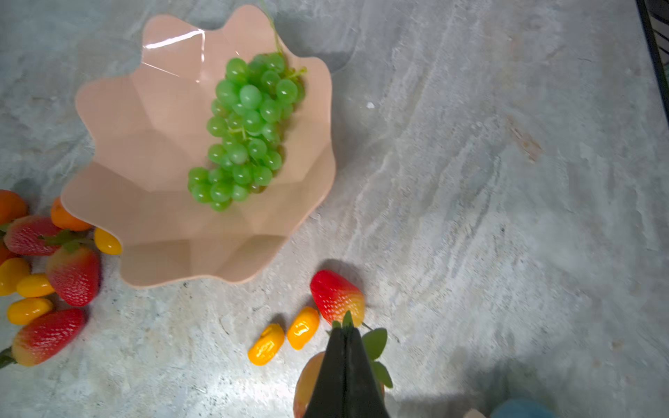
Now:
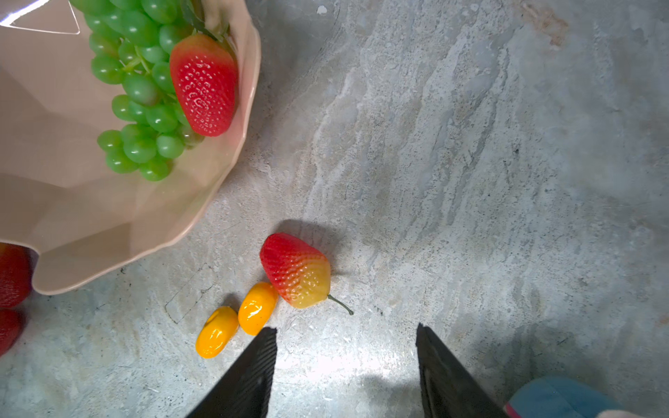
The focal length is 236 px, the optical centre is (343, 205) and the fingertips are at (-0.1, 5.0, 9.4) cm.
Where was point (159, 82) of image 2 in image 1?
[251, 152]
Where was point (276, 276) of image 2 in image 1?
[325, 304]
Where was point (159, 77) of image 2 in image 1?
[252, 149]
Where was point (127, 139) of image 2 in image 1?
[213, 180]
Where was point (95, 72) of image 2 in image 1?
[208, 128]
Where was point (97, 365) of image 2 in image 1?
[150, 364]
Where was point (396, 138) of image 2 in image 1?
[418, 208]
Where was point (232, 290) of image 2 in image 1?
[279, 311]
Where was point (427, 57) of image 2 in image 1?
[444, 153]
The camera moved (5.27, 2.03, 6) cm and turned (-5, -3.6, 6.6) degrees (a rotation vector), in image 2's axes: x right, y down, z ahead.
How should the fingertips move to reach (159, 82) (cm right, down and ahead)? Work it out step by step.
In image 1: (251, 152)
Lens distortion: small
Corrected for the turn = (251, 152) rotated by (5, 3.6, -6.6) degrees = (259, 142)
Disparity in x = 259 - 159 = 100 px
Pixels from centre = 259 - 343 = -84 px
Depth = (focal length * move right - pixels from centre * move ahead) / disparity = (236 * 5.27 - (-84) * 6) / 100 = (1243.72 - (-504)) / 100 = 1747.72 / 100 = 17.5 cm
Right of the camera ~ -13.8 cm
Down from the camera ~ -8.6 cm
From the fingertips = (right, down, depth) - fingertips = (-13.8, -8.6, 17.5) - (-0.1, 5.0, 9.4) = (-13.7, -13.6, 8.1) cm
Between the fingers? no
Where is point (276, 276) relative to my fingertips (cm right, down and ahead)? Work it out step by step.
In image 1: (325, 304)
Lens distortion: small
Corrected for the turn = (325, 304) rotated by (5, 3.6, -6.6) degrees = (350, 281)
Disparity in x = 350 - 276 = 74 px
Pixels from centre = 350 - 343 = 7 px
Depth = (focal length * move right - pixels from centre * move ahead) / disparity = (236 * 5.27 - 7 * 6) / 74 = (1243.72 - 42) / 74 = 1201.72 / 74 = 16.2 cm
Right of the camera ~ -4.6 cm
Down from the camera ~ 4.6 cm
From the fingertips = (right, down, depth) - fingertips = (-4.6, 4.6, 16.2) - (-0.1, 5.0, 9.4) = (-4.5, -0.4, 6.8) cm
Between the fingers? no
